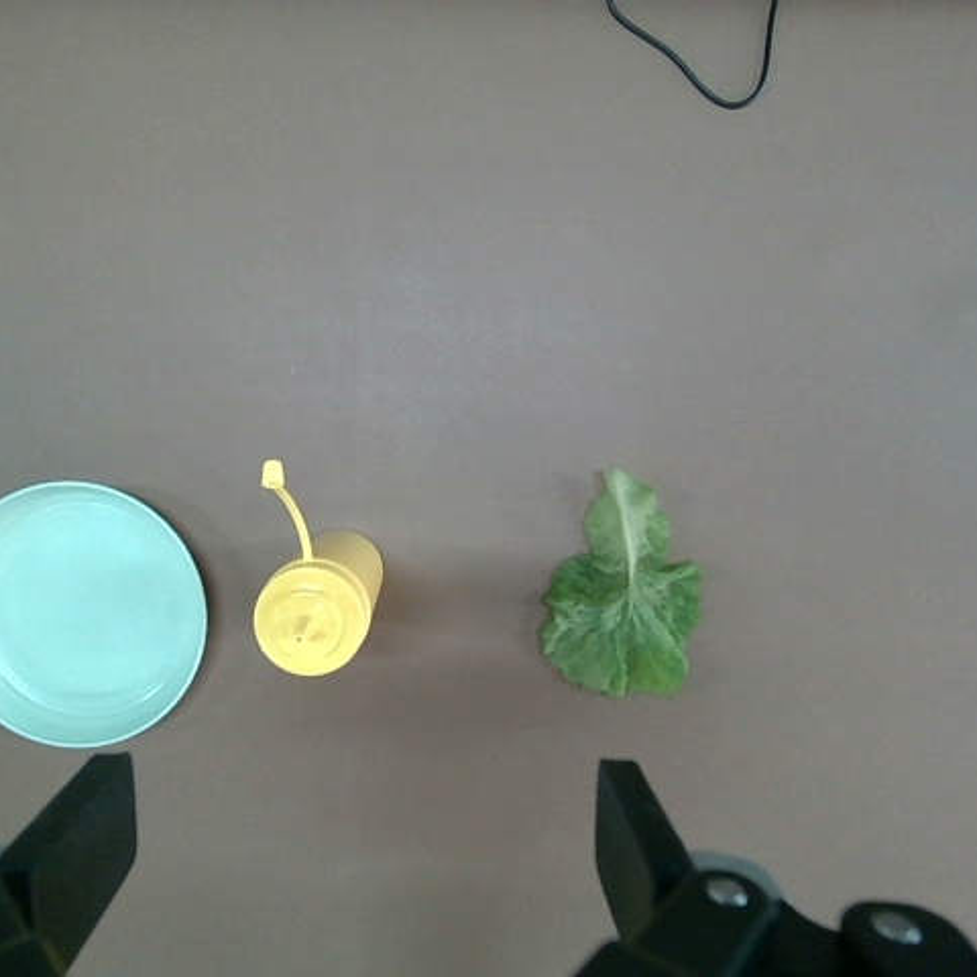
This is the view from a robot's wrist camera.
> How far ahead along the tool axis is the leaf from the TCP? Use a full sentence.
The forward offset of the leaf from the gripper's fingertips along the approach axis is 408 mm.
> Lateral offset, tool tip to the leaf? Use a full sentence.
The TCP must translate sideways to align with the leaf, by 159 mm to the right.
